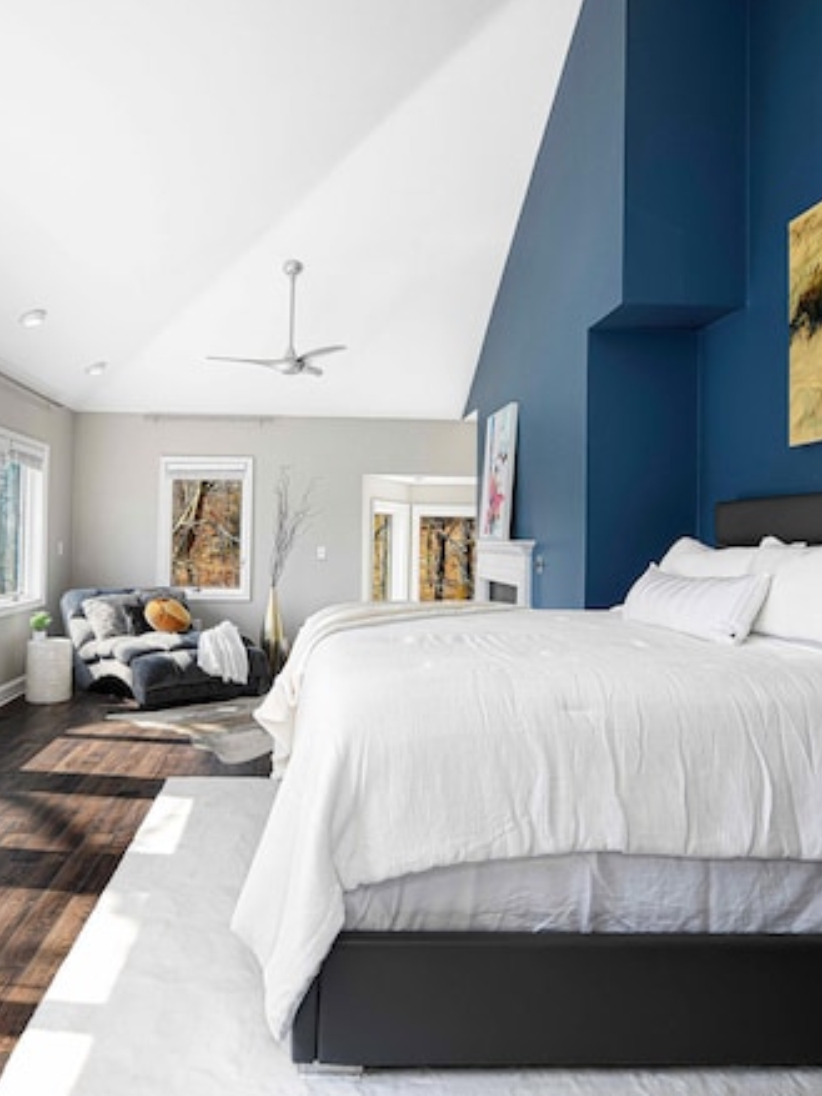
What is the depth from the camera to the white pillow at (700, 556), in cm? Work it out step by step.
Edges: (661, 558), (755, 572)
Actual span parallel to the image plane ≈ 35.5 cm
Span in the image = sqrt((755 - 661)^2 + (572 - 558)^2) = 95 px
Focal length ≈ 770 px
Depth = focal length * actual span / span in the image = 770 * 35.5 / 95 = 287.7 cm
